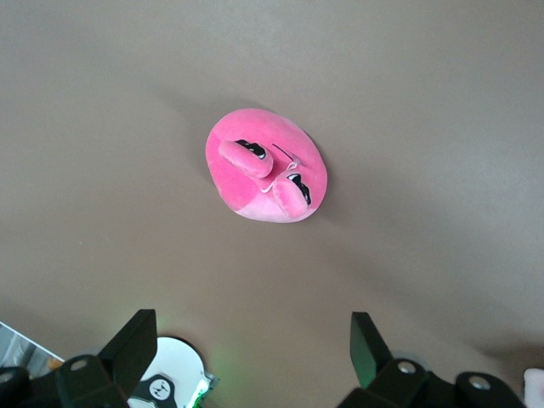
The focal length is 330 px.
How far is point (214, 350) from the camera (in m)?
0.67
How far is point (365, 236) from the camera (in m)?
0.55
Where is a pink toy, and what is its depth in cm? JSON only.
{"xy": [265, 163], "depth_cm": 35.6}
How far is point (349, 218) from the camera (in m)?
0.54
